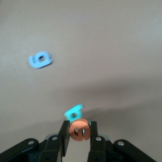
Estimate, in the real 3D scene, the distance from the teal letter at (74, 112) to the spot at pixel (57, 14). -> around 17.3 centimeters
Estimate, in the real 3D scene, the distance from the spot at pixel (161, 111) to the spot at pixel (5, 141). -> around 29.6 centimeters
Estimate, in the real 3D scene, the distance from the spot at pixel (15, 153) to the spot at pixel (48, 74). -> around 14.8 centimeters
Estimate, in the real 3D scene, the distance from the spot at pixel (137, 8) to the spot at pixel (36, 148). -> around 26.3 centimeters
